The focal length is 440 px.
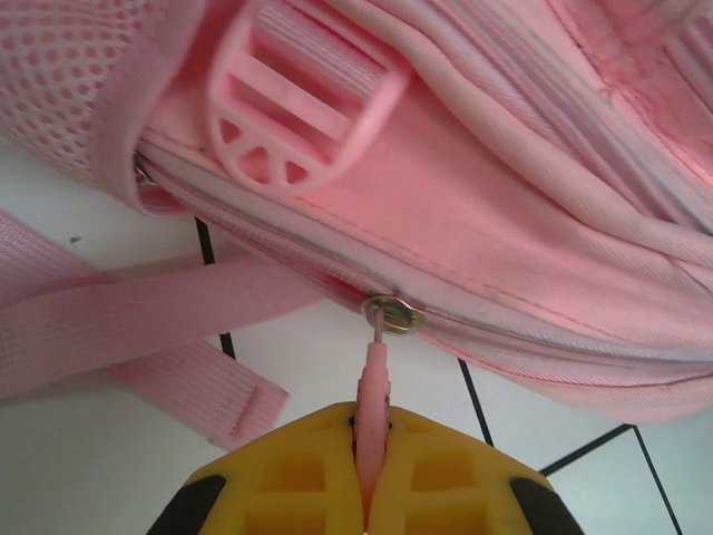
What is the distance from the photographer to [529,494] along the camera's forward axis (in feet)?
0.20

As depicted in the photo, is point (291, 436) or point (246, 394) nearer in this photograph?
point (291, 436)

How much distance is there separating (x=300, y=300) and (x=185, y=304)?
42 millimetres

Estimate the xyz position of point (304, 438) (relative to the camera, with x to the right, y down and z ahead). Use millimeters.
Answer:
(-9, 29, 75)

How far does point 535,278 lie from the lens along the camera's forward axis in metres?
0.09

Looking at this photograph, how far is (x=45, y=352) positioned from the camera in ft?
0.43

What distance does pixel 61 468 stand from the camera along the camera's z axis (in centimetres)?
12.4

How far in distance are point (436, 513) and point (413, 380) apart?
0.13 m

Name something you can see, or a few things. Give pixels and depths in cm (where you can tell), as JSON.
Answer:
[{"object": "plastic buckle", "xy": [295, 100]}, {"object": "metal slider", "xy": [392, 313], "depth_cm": 9.5}, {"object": "pink strap", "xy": [123, 323], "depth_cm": 14.0}]

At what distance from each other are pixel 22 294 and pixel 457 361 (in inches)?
6.44

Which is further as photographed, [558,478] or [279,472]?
[558,478]

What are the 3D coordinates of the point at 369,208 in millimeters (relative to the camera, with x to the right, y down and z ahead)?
(3, -12, 89)

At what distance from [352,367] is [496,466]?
10.8 centimetres

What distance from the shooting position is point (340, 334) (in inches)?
6.88

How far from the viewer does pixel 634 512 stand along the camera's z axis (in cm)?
21.3

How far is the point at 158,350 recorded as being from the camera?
0.14 meters

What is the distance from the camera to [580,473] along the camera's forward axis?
20.7 centimetres
